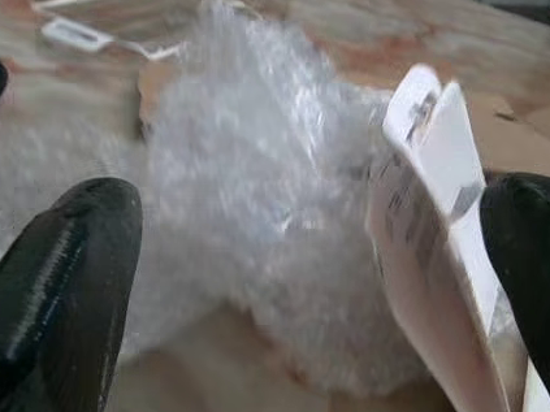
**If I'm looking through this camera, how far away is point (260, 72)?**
14.5cm

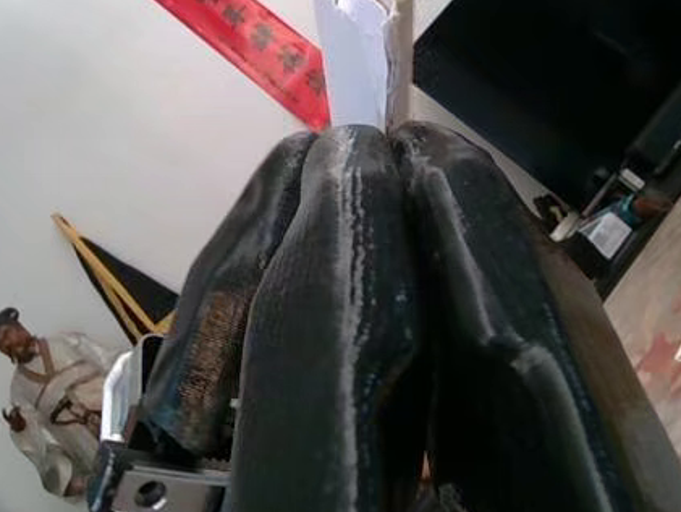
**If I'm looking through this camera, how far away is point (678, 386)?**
52.1cm

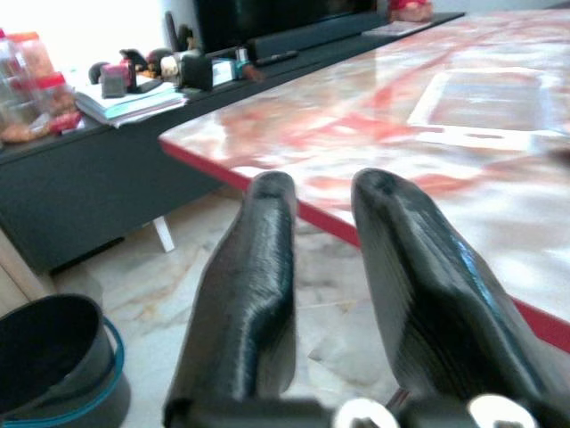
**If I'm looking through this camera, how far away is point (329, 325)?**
101.5cm

